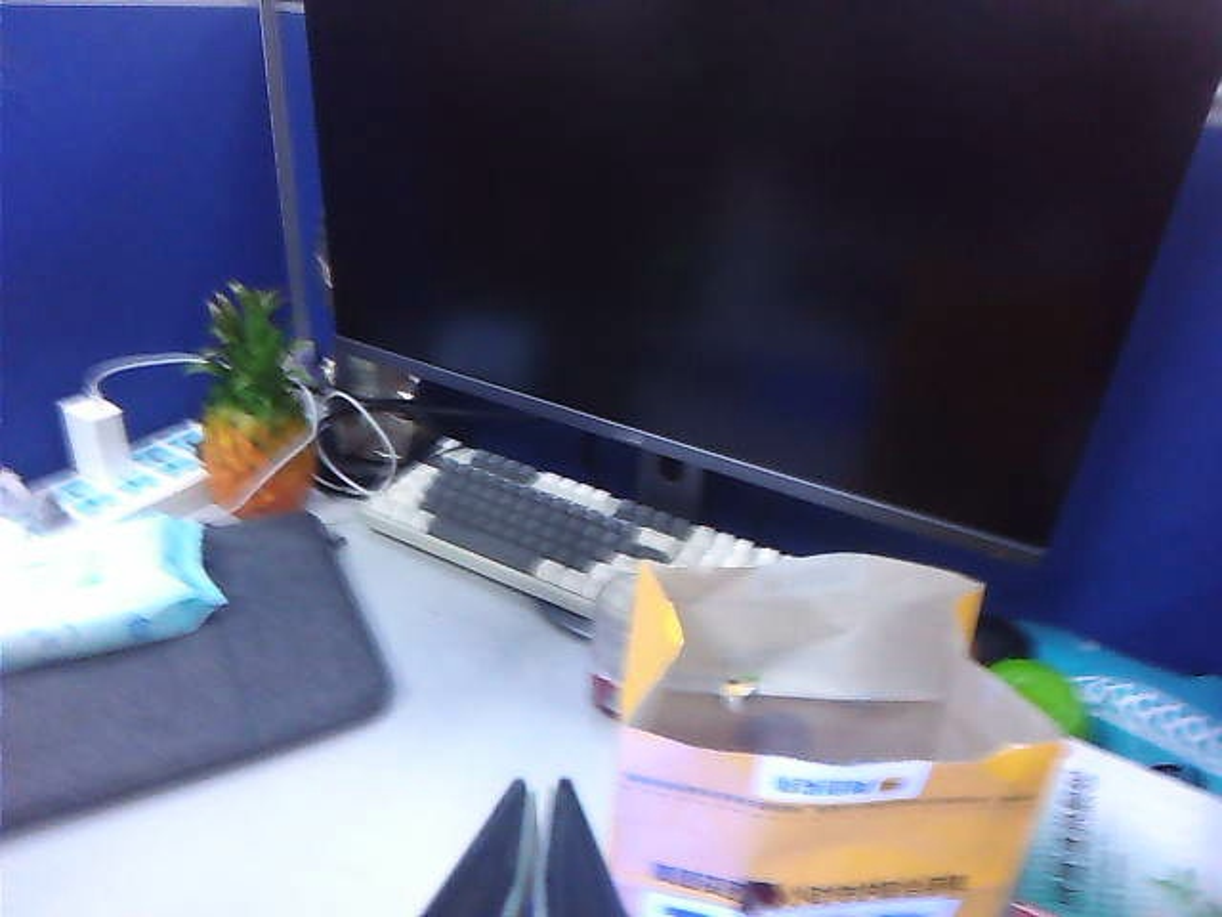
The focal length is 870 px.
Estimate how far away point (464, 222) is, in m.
0.684
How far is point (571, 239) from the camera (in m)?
0.645
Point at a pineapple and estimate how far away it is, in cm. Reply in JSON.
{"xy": [252, 411], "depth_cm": 79.4}
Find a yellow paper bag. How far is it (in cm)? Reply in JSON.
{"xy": [795, 679], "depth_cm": 39.6}
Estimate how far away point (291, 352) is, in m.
0.809
